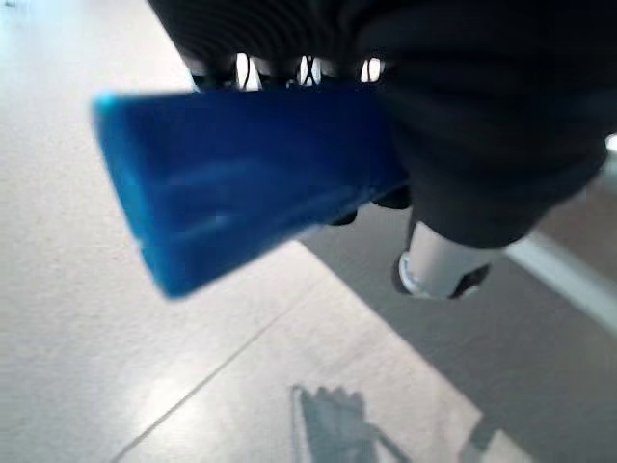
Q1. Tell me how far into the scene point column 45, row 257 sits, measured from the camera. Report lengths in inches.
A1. 13.9

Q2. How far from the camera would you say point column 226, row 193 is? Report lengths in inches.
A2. 2.6

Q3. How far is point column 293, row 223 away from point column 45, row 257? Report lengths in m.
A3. 0.412

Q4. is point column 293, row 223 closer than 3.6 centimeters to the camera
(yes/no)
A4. No

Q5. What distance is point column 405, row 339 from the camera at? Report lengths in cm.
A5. 36.0

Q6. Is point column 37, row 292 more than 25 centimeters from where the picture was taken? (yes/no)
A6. Yes

